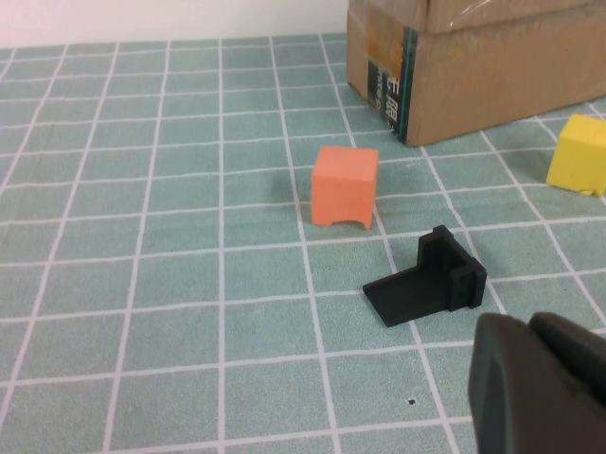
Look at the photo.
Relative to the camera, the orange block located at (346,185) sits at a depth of 33 centimetres.
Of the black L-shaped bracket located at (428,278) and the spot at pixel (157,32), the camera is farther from the spot at pixel (157,32).
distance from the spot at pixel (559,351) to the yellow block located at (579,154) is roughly 30 centimetres
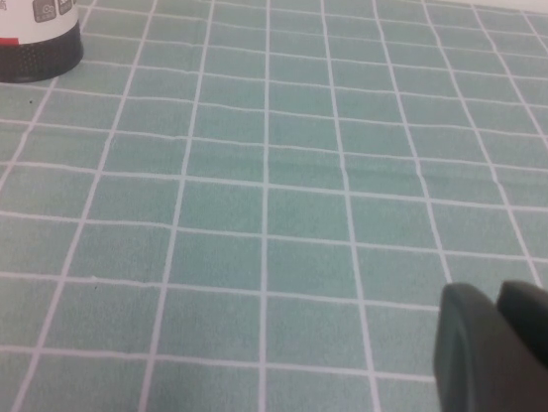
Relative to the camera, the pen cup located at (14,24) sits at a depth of 38 centimetres.
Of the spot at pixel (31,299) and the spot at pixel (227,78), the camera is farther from the spot at pixel (227,78).
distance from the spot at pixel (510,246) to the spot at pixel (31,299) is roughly 27 centimetres
